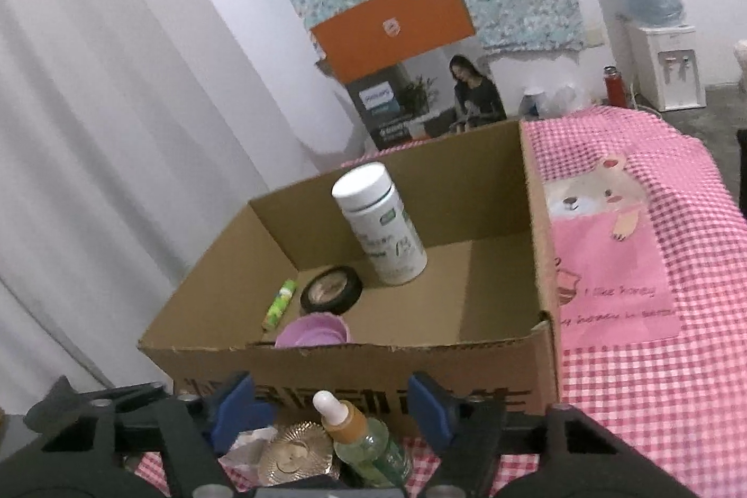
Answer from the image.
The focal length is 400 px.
1. Next: overall length of the white-capped bottle at (369, 200).
(A) 220 mm (B) 119 mm
(B)
2. What's the grasp width for the white-capped bottle at (369, 200)?
(A) 51 mm (B) 35 mm
(A)
3. Report the depth value at the white-capped bottle at (369, 200).
(A) 178 mm (B) 332 mm
(B)
